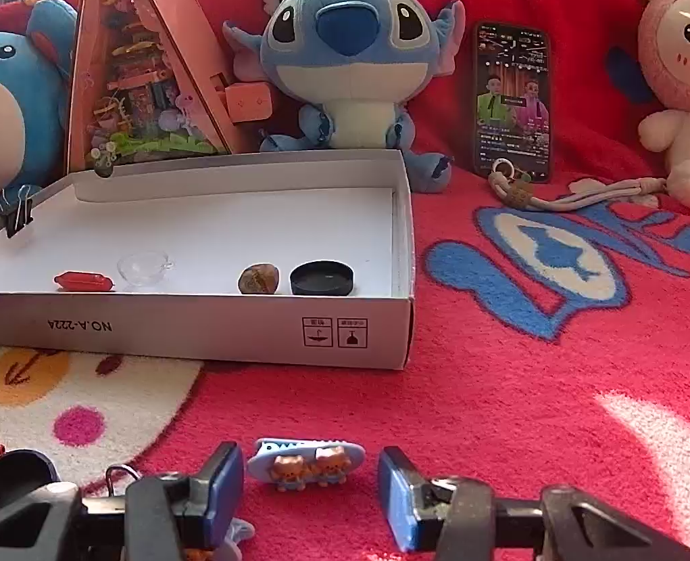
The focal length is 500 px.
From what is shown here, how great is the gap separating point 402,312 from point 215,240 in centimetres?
17.6

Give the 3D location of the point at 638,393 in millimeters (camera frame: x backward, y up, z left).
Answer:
(-189, -46, -129)

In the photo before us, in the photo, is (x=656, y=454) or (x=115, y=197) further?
(x=115, y=197)

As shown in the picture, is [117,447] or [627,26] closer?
[117,447]

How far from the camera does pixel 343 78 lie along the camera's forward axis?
0.373 metres

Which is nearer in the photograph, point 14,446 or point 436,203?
point 14,446

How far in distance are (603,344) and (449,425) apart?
0.322 feet

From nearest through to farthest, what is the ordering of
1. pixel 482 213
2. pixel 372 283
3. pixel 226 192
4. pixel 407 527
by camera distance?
1. pixel 407 527
2. pixel 372 283
3. pixel 482 213
4. pixel 226 192

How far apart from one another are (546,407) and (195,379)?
14.8cm

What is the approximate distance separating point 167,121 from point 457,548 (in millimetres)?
417

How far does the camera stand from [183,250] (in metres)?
0.317

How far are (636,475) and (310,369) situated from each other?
14.1cm

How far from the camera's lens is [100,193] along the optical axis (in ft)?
1.374

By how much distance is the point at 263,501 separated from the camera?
0.499 feet

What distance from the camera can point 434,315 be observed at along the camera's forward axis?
0.250 m

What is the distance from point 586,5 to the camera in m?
0.426

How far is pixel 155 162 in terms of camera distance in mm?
416

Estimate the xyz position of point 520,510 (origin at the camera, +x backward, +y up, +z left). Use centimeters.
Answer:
(-8.2, -4.1, -3.3)

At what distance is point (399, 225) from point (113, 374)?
188 mm

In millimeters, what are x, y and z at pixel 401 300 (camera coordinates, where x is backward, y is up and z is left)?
(-194, -8, -22)

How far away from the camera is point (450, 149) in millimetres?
471

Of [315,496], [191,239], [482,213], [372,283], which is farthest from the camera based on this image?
[482,213]

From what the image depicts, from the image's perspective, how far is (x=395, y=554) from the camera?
13.7 cm
